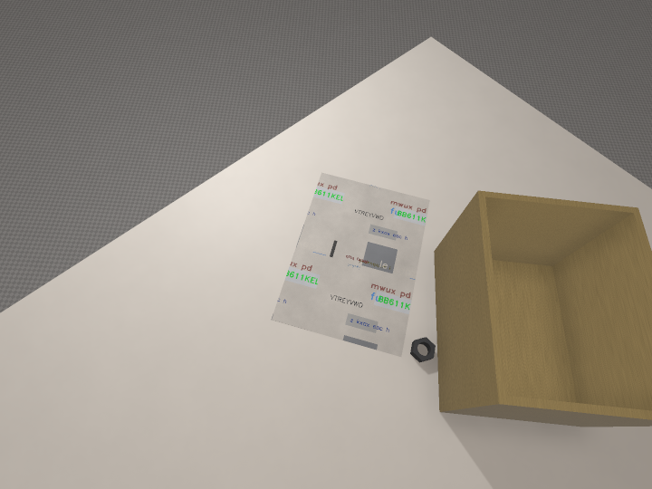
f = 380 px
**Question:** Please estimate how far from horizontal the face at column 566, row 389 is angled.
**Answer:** roughly 0°

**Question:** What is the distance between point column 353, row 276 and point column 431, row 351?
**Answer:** roughly 16.9 centimeters

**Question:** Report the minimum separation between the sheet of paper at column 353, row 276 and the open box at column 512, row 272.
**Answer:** roughly 2.3 centimeters

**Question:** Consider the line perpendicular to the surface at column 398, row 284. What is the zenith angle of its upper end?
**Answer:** roughly 0°

